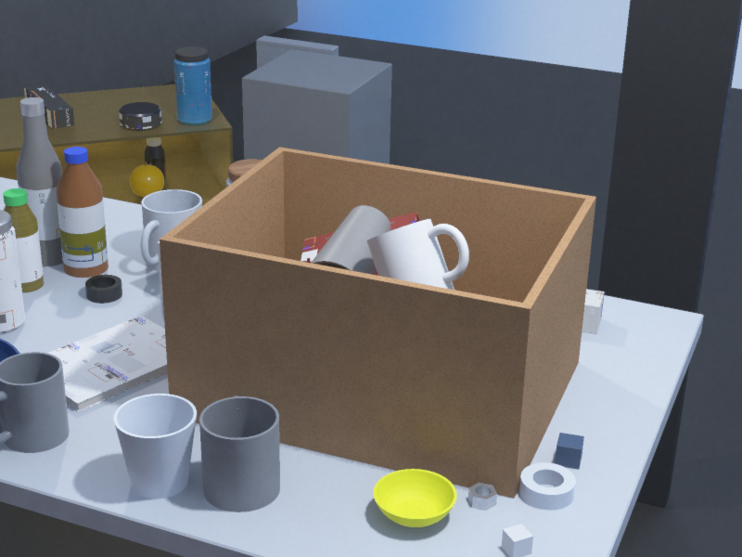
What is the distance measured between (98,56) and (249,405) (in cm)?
398.9

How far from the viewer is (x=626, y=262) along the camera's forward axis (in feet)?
8.541

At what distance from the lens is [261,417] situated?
129.7cm

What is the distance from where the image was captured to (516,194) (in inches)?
57.87

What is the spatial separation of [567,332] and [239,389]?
37.3cm

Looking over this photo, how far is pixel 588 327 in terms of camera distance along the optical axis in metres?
1.607

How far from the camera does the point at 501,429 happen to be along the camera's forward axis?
1.262 m

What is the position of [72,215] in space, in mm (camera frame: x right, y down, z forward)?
(-399, -84, 1684)

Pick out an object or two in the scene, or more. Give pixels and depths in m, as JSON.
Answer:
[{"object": "book", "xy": [112, 362], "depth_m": 1.498}]

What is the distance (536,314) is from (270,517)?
333 millimetres

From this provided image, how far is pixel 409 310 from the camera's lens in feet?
4.080

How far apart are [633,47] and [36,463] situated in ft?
4.998

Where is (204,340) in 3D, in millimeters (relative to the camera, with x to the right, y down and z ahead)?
(-179, 66, 1353)

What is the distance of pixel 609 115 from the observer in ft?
17.132

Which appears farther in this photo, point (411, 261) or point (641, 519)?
point (641, 519)

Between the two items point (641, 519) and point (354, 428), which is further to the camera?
point (641, 519)

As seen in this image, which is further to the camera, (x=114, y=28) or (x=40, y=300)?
(x=114, y=28)

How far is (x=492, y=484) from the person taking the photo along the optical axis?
1294 mm
